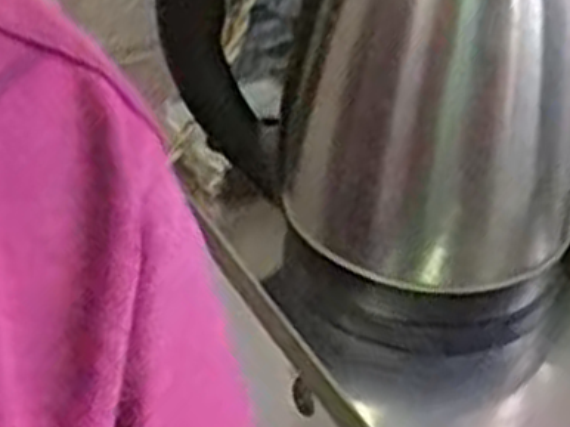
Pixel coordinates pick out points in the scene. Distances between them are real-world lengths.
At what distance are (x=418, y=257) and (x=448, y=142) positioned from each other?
67 millimetres

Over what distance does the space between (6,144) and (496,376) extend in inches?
16.98

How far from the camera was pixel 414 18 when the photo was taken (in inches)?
22.42

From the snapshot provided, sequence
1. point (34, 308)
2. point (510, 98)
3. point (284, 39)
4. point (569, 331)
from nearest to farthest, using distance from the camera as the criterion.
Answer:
point (34, 308)
point (510, 98)
point (569, 331)
point (284, 39)

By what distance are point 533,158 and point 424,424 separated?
5.89 inches

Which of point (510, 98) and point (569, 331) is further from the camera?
point (569, 331)

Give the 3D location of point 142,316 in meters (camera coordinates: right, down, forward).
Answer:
(-0.026, 0.019, 0.217)

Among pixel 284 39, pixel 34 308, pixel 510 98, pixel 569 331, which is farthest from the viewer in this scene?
pixel 284 39

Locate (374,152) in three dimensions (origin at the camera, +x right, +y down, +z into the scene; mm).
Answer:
(46, -31, 602)

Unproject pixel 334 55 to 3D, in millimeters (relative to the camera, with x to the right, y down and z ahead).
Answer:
(25, -78, 583)

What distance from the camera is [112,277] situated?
8.51 inches

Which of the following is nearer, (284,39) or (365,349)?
(365,349)

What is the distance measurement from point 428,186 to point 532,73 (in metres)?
0.079

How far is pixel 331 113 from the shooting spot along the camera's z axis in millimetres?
598

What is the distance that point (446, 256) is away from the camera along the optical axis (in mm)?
620

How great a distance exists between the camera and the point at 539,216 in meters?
0.617

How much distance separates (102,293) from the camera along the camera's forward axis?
0.216 meters

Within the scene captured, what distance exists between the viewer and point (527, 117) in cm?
59.1

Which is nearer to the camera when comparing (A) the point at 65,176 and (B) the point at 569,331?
(A) the point at 65,176

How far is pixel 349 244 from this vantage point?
2.046ft

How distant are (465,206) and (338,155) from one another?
72 mm

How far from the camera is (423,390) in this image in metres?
0.611

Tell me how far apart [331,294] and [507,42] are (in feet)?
0.540
